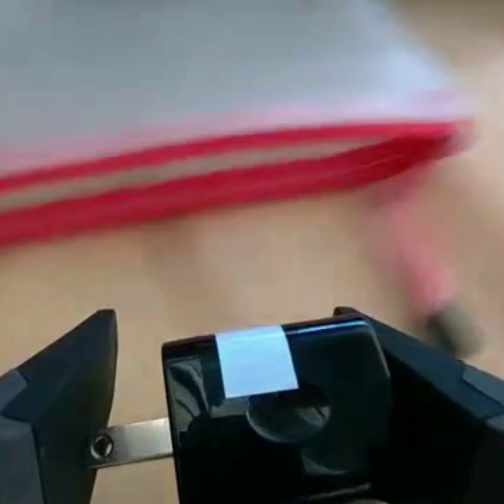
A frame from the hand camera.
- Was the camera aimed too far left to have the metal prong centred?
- No.
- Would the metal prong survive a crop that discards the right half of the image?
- Yes.
